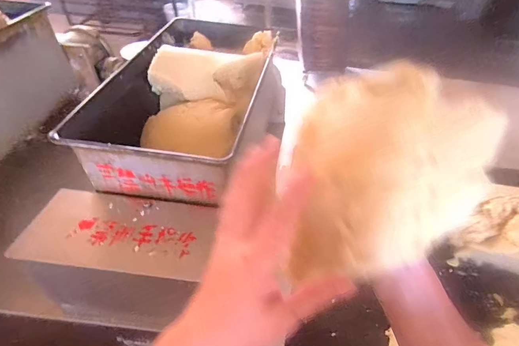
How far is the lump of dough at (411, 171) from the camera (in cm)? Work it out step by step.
Edge pixels: (398, 61), (398, 268)
True span ≈ 18.7 cm
Apparent span = 268 - 61 = 207 px
Focal length ≈ 320 px
Depth = focal length * true span / apparent span = 320 * 18.7 / 207 = 28.9 cm
